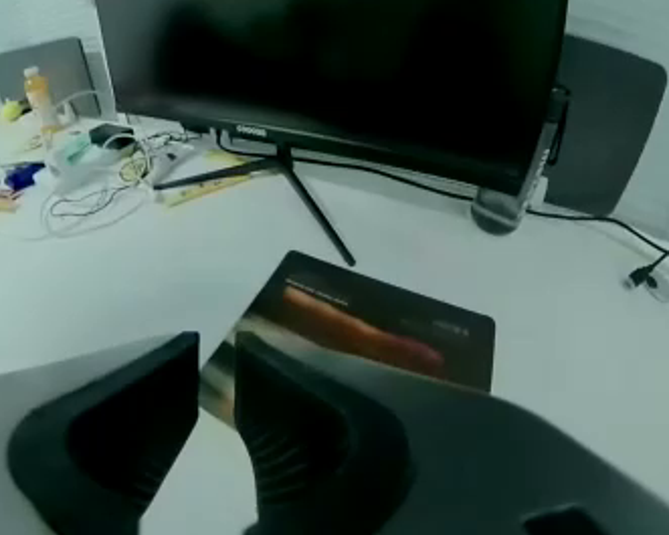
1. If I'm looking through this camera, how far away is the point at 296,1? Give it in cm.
23.0
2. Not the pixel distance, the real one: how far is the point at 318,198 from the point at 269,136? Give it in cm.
12.6
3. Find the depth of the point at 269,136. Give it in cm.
34.9
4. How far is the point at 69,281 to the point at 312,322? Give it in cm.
29.2
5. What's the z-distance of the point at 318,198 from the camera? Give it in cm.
44.5
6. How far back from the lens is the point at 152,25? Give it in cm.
27.4
